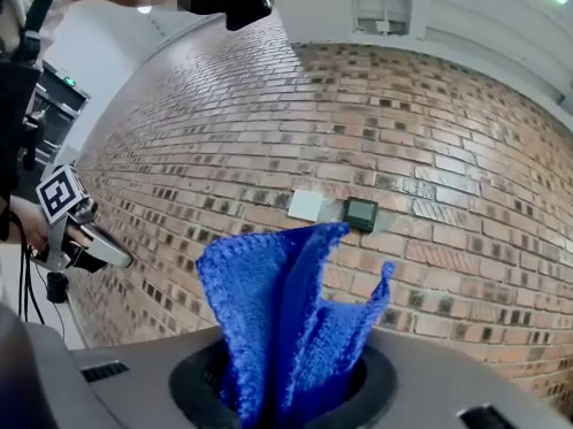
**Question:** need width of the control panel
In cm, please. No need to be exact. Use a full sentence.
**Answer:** For the control panel, the width is 9cm.

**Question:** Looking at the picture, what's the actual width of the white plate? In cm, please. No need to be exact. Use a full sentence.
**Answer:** A gripper closing on the white plate needs an opening of about 9cm.

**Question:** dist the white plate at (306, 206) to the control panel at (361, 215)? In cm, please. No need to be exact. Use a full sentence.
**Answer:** The real-world distance between the white plate and the control panel is approximately 16cm.

